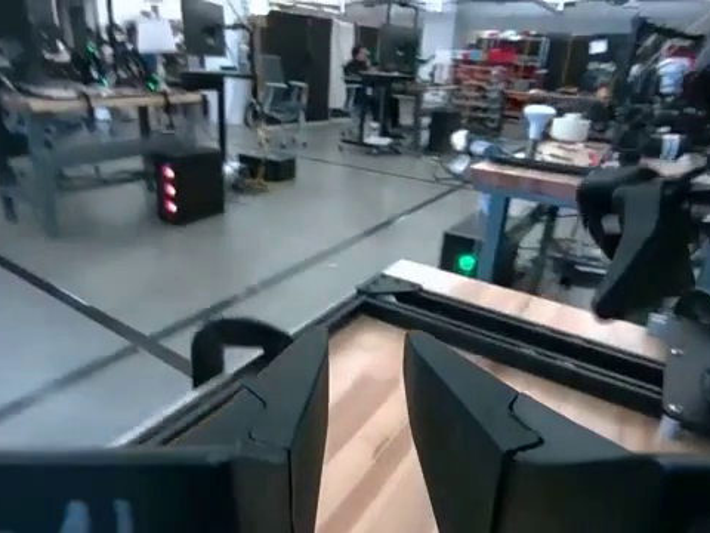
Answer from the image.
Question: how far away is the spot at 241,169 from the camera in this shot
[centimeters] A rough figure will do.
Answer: That's 400 cm.

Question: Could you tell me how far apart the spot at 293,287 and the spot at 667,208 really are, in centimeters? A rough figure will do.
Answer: About 222 cm apart.

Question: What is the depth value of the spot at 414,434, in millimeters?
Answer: Somewhere near 97 mm.

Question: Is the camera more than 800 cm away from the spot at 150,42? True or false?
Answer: false

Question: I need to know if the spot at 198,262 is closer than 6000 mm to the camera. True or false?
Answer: true

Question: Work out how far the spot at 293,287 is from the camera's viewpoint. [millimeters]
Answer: Looks like 2406 mm.

